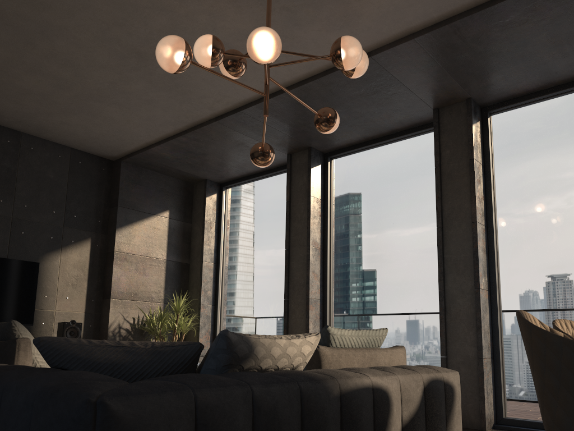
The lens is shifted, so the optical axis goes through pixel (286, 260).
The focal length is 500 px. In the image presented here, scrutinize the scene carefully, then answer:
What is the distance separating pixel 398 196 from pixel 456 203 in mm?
831

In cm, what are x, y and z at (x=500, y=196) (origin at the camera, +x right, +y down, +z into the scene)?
(200, -61, 464)

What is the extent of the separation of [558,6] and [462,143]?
56.7 inches

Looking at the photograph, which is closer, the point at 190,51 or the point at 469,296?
the point at 190,51

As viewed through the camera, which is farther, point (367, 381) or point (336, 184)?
point (336, 184)

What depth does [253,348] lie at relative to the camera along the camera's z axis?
1.65m

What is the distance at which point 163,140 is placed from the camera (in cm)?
589

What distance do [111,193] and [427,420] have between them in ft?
18.1

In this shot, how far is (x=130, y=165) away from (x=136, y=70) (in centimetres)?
234

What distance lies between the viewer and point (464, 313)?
4.44 metres

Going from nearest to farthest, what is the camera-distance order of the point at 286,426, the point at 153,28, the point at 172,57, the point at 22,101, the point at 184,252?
the point at 286,426 → the point at 172,57 → the point at 153,28 → the point at 22,101 → the point at 184,252

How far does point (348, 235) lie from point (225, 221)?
2.20 meters

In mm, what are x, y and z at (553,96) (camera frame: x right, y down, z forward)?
(2397, -1474, 4451)

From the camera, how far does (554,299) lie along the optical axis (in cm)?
422

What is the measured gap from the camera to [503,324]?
4469 mm

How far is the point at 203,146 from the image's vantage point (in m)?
5.94

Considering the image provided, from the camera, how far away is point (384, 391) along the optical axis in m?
1.89

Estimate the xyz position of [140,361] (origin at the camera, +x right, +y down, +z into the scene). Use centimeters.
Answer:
(-46, 32, 157)

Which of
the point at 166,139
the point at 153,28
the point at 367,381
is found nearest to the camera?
the point at 367,381

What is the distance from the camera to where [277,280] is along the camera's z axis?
6353 mm

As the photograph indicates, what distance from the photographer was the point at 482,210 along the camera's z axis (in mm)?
4596

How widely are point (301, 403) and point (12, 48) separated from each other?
13.5 feet

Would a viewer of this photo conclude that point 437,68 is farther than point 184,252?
No
